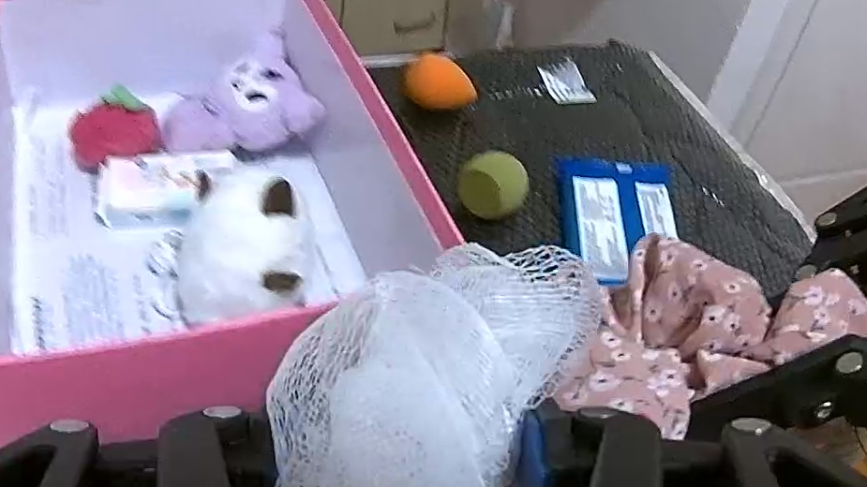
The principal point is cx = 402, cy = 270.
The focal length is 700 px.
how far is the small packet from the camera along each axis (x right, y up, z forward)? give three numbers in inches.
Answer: [-5.9, 0.6, 15.4]
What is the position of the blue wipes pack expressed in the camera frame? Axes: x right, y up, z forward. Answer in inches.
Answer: [5.5, 0.2, 17.6]
